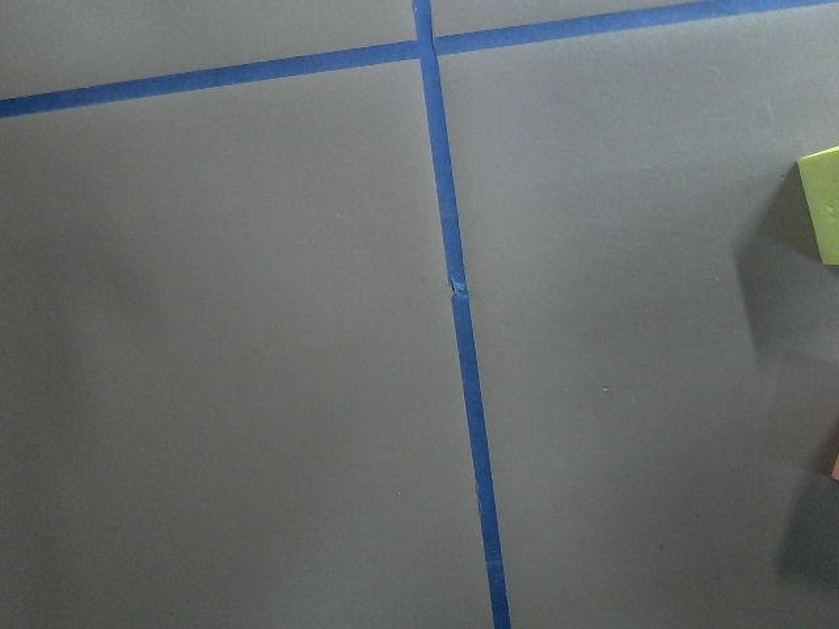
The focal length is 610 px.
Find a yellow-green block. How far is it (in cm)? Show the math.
Pixel: (814, 182)
Opposite edges: (818, 152), (818, 248)
Size in pixels = 248 - 152 = 96 px
True size ~ 5.4 cm
Depth = focal length * true size / size in pixels = 610 * 5.4 / 96 = 34.3 cm
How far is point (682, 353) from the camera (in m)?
0.353
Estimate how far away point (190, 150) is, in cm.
34.3
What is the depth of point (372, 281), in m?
0.349
